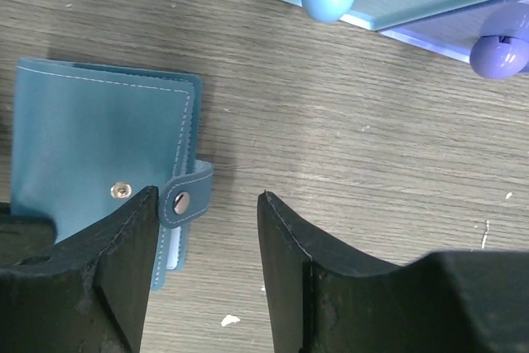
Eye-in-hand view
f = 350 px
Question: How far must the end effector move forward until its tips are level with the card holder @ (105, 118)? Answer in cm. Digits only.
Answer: 2.4

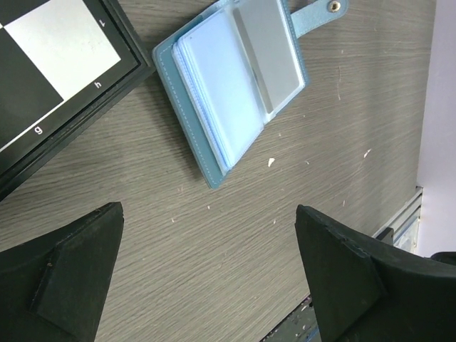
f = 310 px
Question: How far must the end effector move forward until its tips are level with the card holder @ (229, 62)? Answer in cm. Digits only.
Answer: 11.0

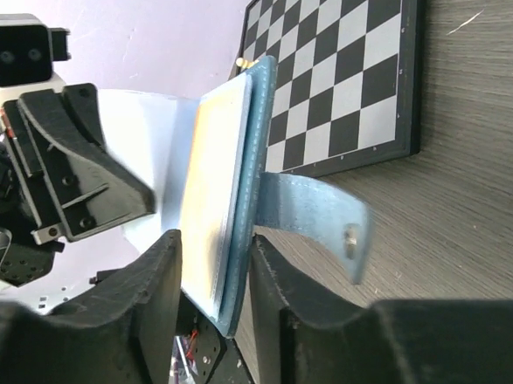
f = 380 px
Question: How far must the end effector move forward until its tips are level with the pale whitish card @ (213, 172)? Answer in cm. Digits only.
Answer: 2.9

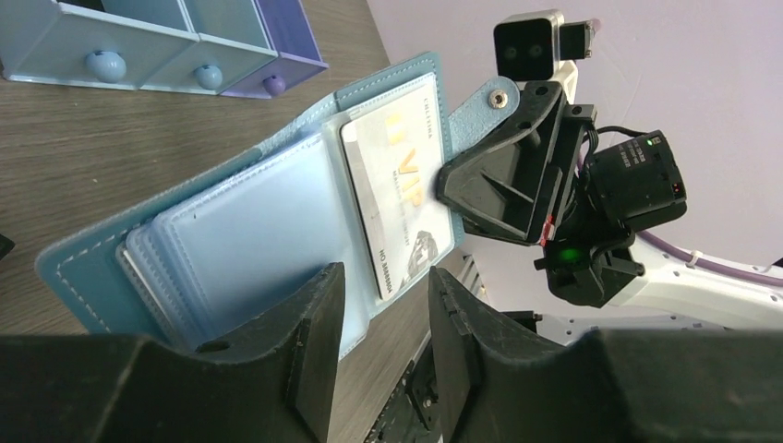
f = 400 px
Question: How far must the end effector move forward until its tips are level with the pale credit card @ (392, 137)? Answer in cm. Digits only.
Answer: 4.5

